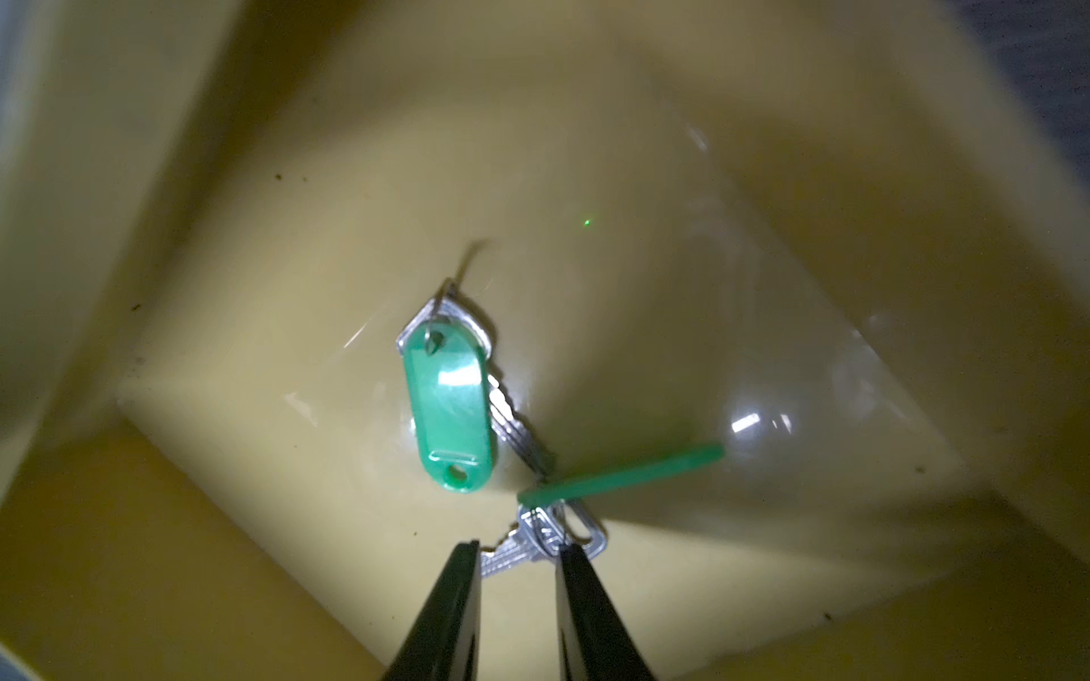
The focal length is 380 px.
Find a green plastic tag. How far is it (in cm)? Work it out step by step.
Location: (444, 358)
Edges: (437, 319), (466, 492)
Size in the image = √((466 − 437)² + (492 − 319)²) = 175 px
True size ≈ 4.8 cm
Distance = focal length × true size ÷ size in the image = 380 × 4.8 ÷ 175 = 10.4 cm
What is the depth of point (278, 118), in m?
0.09
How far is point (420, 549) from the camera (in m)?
0.13
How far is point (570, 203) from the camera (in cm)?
8.4
